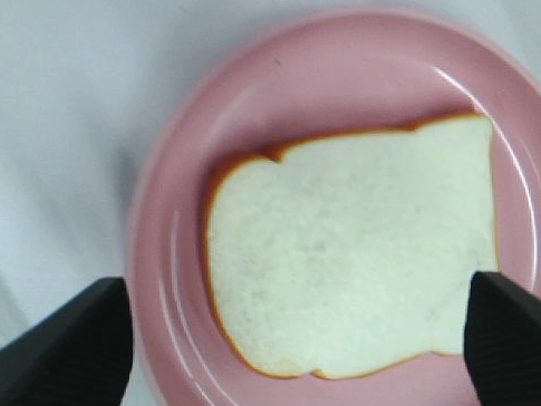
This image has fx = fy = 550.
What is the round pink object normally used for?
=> It is a plate, normally used for holding or serving food.
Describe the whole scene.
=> A slice of white bread with a brown crust lies on a round pink plate, which rests on a pale surface. Two dark shapes, likely the gripper's fingers, reach in from the lower left and lower right edges.
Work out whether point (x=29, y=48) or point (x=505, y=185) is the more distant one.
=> Point (x=505, y=185)
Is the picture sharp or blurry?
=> The picture is somewhat blurry, with soft edges and little fine detail.
